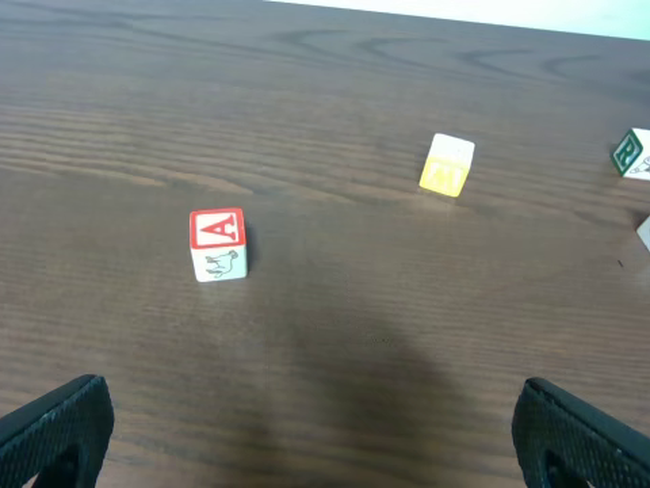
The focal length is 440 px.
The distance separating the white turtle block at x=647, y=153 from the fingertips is 37.6 cm.
